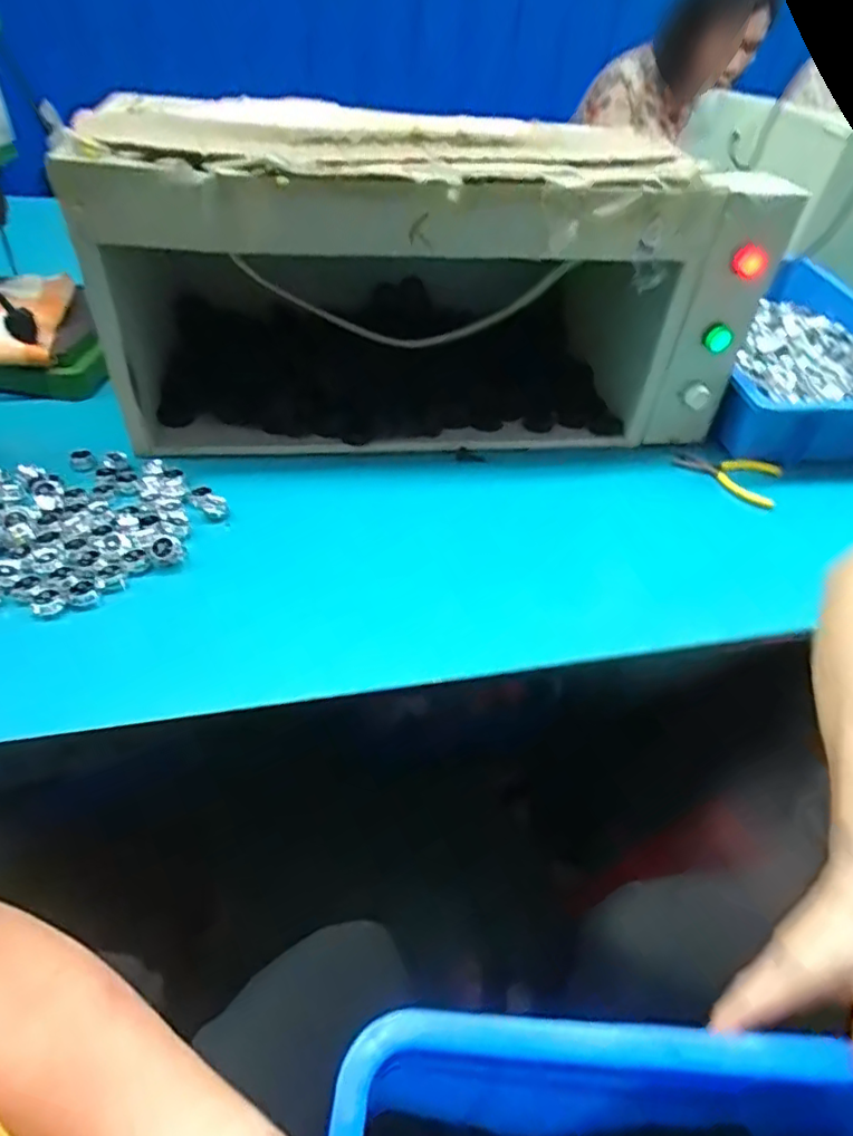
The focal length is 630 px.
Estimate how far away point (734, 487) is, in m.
0.730
